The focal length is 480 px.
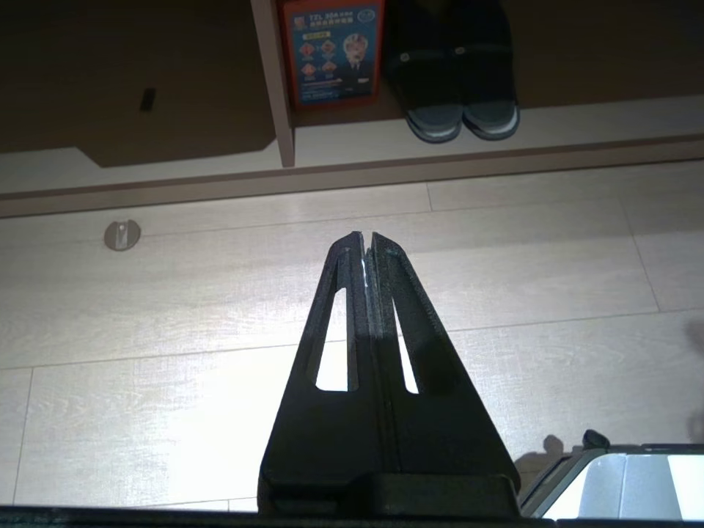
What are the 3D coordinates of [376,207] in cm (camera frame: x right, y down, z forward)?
(3.8, -9.1, 77.5)

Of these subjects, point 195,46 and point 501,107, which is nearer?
point 501,107

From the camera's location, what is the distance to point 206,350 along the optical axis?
2.227ft

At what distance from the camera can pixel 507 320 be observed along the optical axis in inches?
28.03

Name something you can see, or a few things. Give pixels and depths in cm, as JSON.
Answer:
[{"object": "divider", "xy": [275, 87], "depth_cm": 56.7}, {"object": "floor", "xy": [146, 351], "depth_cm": 67.5}, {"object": "red card", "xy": [333, 47], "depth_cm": 65.6}]

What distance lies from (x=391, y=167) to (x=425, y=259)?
151mm

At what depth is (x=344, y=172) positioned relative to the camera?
2.438 feet

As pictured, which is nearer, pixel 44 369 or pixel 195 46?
pixel 44 369

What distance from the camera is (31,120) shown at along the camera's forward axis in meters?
0.733

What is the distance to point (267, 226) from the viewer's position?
2.481 feet

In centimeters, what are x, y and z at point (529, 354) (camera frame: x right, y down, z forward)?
(25.1, 12.9, 69.3)

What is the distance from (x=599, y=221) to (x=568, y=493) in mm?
499

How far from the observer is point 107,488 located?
1.990ft

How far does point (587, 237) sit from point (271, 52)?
55.0cm

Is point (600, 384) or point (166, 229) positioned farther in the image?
point (166, 229)

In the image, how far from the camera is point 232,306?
0.705 metres

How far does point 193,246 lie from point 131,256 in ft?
0.321

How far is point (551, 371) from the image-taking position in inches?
26.96
